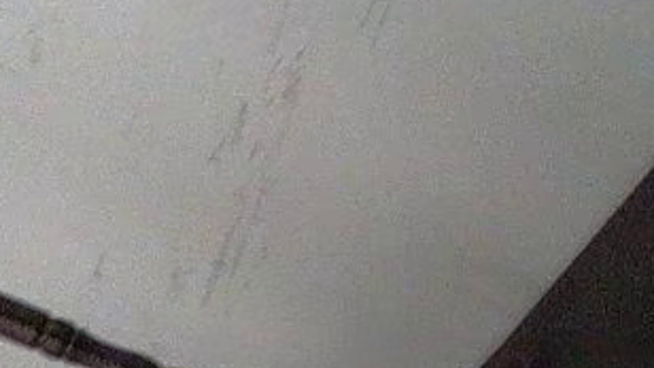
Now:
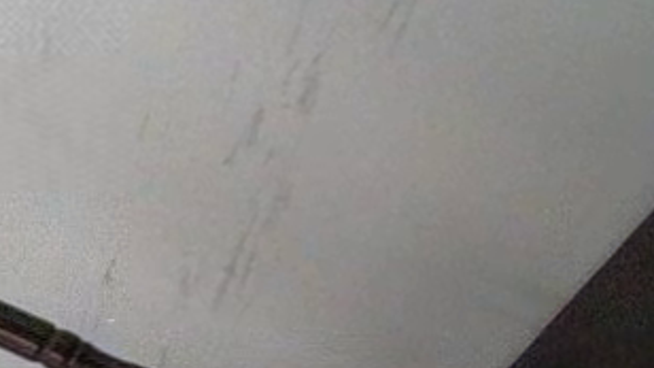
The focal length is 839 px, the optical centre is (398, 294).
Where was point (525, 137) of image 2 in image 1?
[504, 125]
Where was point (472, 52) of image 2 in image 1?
[450, 43]
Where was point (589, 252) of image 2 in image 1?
[569, 237]
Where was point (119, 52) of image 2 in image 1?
[107, 49]
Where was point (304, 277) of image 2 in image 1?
[292, 267]
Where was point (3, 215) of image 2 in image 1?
out of view
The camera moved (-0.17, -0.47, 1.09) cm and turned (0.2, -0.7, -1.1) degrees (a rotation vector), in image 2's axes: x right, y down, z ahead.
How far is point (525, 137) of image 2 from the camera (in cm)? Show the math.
In image 1: (504, 125)
Lens distortion: small
With the camera's turn undone = (504, 125) rotated by (-0.2, 0.7, 1.1) degrees = (518, 130)
Disparity in x = 518 - 525 = -7 px, too small to triangulate
Depth: about 38.1 cm
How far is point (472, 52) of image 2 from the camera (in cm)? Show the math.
In image 1: (450, 43)
Lens distortion: small
With the camera's turn undone = (450, 43) rotated by (-0.2, 0.7, 1.1) degrees = (465, 47)
Disparity in x = 465 - 472 = -7 px, too small to triangulate
Depth: about 35.7 cm
